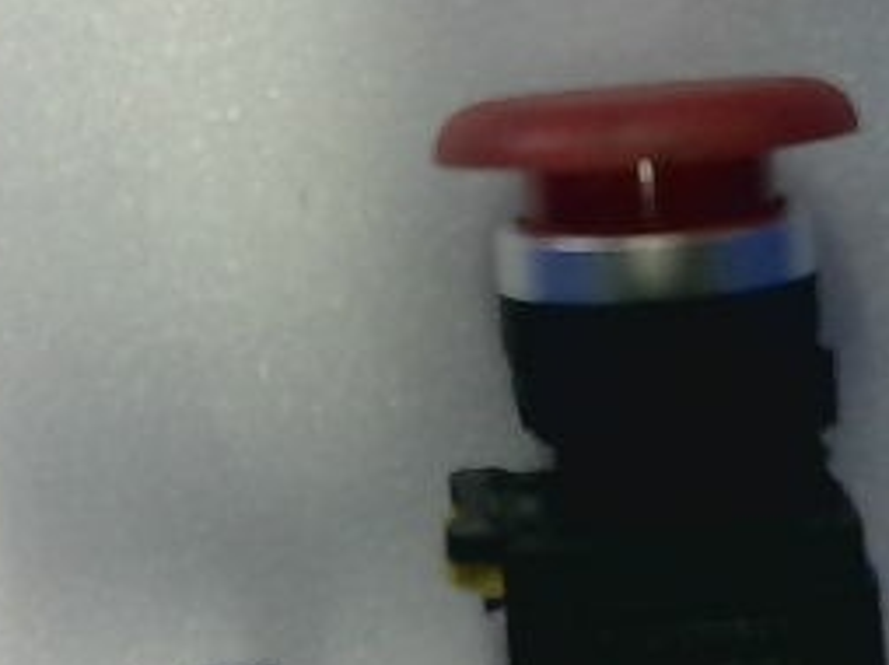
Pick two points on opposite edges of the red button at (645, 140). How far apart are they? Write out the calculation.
True span: about 1.3 cm
Edge pixels: (641, 89), (653, 232)
Span in the image = sqrt((653 - 641)^2 + (232 - 89)^2) = 144 px
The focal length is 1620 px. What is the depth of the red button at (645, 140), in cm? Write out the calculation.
Depth = focal length * true span / span in the image = 1620 * 1.3 / 144 = 14.6 cm
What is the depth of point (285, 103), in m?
0.171
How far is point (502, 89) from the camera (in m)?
0.171
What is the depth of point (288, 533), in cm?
17.1
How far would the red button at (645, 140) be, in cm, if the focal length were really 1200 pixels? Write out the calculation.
Depth = focal length * true span / span in the image = 1200 * 1.3 / 144 = 10.8 cm
